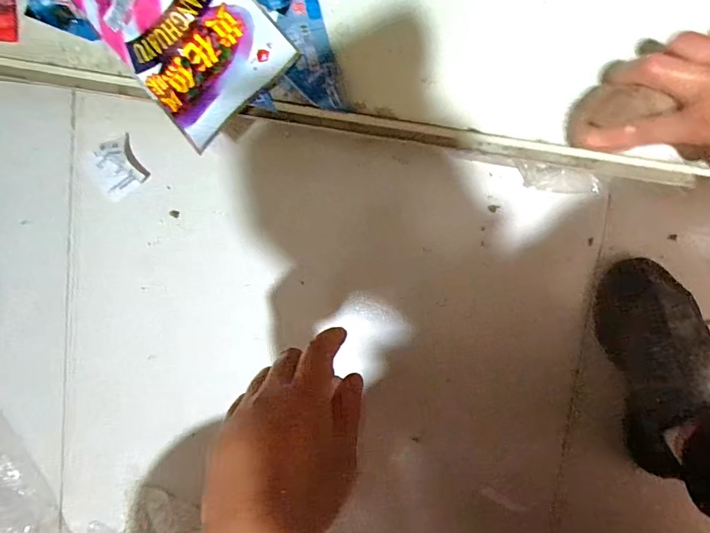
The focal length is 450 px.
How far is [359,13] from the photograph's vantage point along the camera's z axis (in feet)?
1.18

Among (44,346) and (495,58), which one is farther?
(44,346)

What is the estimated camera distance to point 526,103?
1.218 feet

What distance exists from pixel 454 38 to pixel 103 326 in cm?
49.5

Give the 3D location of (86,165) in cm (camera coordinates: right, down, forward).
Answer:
(-30.1, -11.3, 50.2)

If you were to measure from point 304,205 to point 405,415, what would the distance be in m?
0.32

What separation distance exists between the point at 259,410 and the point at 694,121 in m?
0.34

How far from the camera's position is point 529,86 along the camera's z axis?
37.0cm

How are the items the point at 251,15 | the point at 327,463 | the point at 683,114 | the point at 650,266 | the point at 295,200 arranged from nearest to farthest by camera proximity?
the point at 327,463 → the point at 683,114 → the point at 251,15 → the point at 650,266 → the point at 295,200

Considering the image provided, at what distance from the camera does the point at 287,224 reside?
57.2 centimetres

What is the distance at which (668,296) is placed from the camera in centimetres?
45.8

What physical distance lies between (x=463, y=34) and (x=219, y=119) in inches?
8.21

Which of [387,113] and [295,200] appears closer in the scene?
[387,113]

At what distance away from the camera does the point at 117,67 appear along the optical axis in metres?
0.37

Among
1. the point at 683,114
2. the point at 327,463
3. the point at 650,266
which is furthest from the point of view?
the point at 650,266

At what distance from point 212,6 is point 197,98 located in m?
0.07

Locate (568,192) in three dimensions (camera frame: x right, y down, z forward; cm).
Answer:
(23.3, -8.0, 48.9)

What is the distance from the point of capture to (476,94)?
36.8 centimetres

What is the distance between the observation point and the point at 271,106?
366mm

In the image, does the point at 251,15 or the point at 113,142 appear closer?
the point at 251,15

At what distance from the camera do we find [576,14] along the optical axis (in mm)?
358

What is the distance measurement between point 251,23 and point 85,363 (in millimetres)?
436

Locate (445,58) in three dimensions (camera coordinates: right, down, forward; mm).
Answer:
(74, -169, 365)
